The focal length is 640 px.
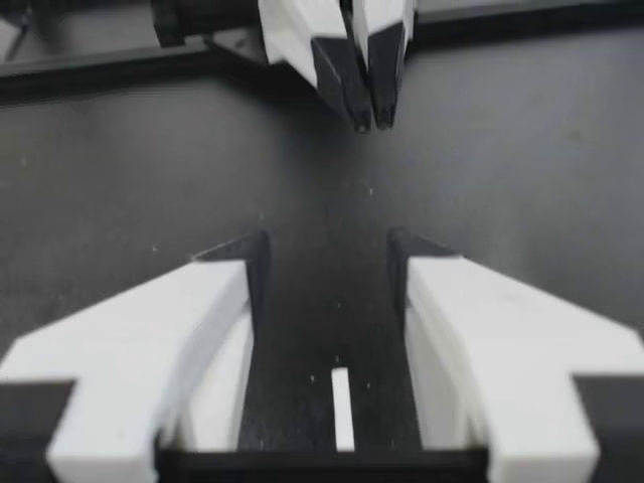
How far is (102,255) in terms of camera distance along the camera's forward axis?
45.8 cm

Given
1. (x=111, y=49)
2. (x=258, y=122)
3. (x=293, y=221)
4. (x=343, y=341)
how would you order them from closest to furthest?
(x=343, y=341), (x=293, y=221), (x=258, y=122), (x=111, y=49)

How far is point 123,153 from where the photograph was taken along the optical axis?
533 millimetres

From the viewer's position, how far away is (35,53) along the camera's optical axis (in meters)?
0.66

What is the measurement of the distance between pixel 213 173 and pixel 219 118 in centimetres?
7.2

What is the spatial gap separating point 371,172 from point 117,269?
0.20 m

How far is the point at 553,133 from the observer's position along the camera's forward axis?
49.7cm

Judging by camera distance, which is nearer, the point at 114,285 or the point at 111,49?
the point at 114,285

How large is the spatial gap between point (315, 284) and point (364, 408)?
3.74 inches

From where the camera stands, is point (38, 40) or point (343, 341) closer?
point (343, 341)

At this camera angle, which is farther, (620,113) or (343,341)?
(620,113)

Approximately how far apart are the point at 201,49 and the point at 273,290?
290 millimetres

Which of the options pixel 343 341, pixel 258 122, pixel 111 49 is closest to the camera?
pixel 343 341

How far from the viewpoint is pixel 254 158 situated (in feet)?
1.68

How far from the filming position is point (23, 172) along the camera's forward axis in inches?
20.87

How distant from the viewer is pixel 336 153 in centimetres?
50.7

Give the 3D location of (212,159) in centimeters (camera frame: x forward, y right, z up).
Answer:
(51.5, -8.5, 7.4)

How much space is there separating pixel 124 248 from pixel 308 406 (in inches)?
7.40

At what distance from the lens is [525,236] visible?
16.96 inches

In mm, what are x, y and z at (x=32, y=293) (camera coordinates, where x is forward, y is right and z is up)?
(441, -197, -29)

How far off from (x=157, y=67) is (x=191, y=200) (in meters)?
0.20

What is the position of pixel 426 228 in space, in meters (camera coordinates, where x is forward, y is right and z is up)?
(0.444, 0.074, 0.015)

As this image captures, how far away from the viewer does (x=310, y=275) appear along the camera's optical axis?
16.80 inches
